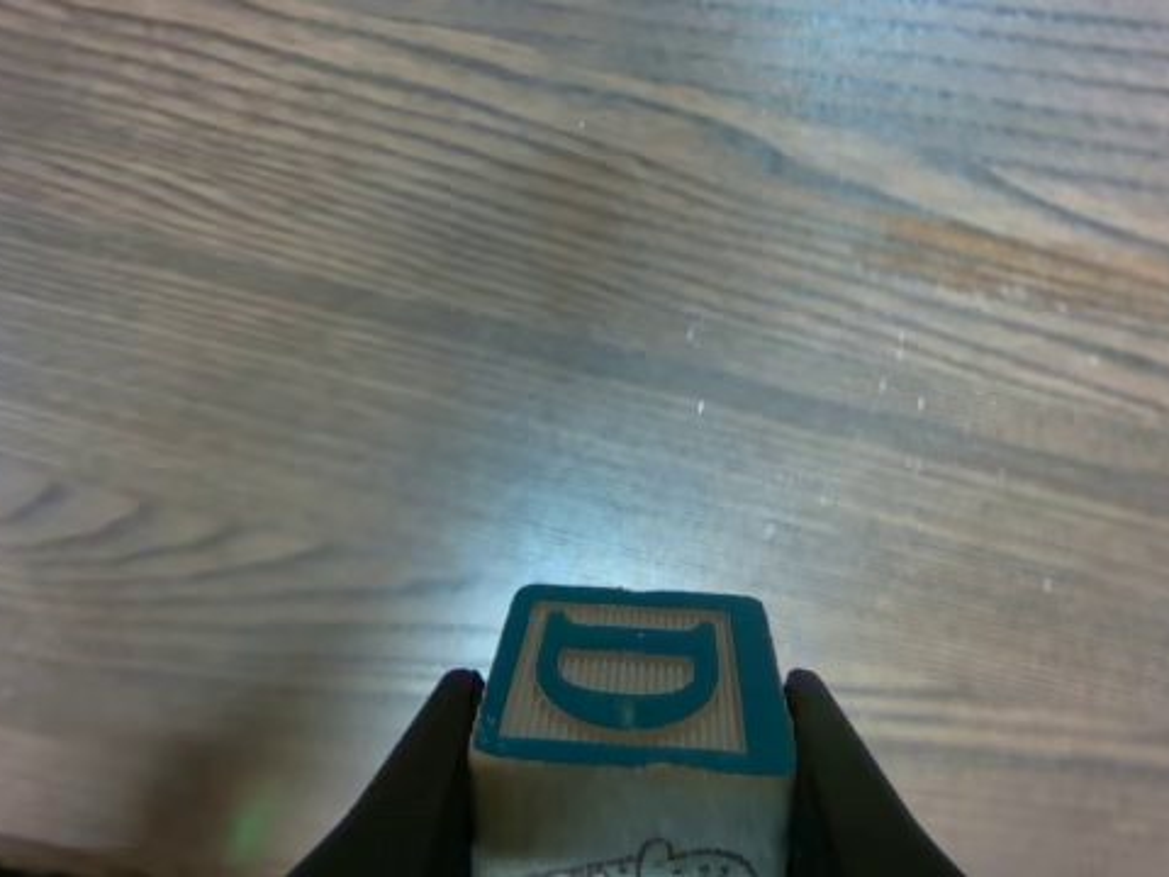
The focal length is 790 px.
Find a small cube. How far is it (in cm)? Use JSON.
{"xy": [631, 739], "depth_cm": 7.5}
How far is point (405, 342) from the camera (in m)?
0.240
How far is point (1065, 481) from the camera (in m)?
0.242
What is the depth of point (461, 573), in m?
0.272
